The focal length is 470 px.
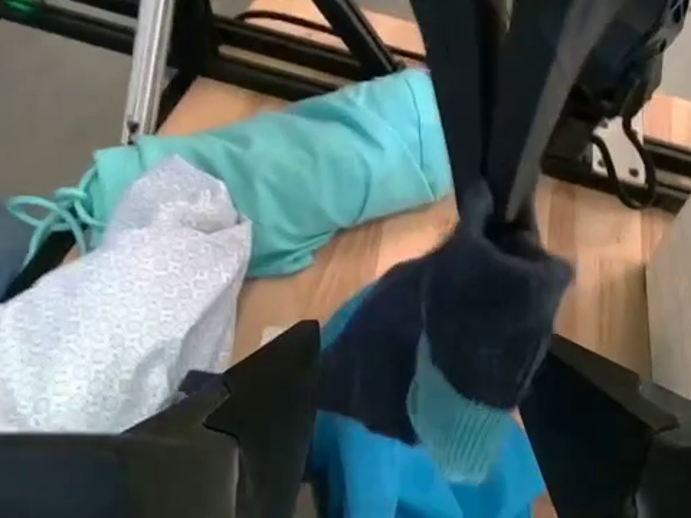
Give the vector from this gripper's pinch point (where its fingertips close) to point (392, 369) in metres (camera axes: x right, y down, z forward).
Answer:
(-0.005, 0.007, 0.002)

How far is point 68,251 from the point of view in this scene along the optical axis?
1.198 feet

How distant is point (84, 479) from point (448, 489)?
24.3 centimetres

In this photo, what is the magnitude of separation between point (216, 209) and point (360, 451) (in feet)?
0.57

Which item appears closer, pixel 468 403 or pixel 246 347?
pixel 468 403

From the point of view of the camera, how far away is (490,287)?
0.252 feet

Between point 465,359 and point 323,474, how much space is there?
177 millimetres

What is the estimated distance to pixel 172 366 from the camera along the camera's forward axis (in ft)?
0.85

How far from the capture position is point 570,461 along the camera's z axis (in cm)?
7.6

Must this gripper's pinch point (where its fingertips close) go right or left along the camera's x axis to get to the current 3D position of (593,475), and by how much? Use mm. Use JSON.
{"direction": "right", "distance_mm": 23}

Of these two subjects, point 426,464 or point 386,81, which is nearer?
point 426,464

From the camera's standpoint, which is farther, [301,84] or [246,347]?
[301,84]

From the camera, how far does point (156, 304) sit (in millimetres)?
260

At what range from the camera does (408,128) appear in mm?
356

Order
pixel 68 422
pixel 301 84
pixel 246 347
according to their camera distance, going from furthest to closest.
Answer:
pixel 301 84
pixel 246 347
pixel 68 422

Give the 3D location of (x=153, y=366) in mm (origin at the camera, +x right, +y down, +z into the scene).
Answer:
(-102, 57, 252)

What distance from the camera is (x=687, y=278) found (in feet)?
1.01

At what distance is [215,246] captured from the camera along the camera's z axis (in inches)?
11.40

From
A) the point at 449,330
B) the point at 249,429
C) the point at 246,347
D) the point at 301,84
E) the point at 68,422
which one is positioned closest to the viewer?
the point at 249,429

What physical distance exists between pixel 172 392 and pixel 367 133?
0.22 metres

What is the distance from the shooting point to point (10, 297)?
1.133 feet

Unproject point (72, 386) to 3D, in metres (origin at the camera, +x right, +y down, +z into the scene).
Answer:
(-0.135, 0.063, 0.236)

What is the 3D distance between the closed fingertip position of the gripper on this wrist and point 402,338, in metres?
0.004

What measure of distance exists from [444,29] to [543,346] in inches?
2.41

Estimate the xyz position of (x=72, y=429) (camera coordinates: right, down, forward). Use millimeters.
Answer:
(-131, 82, 227)

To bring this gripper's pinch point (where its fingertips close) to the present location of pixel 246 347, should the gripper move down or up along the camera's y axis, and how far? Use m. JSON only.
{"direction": "down", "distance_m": 0.044}

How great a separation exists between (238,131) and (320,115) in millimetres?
64
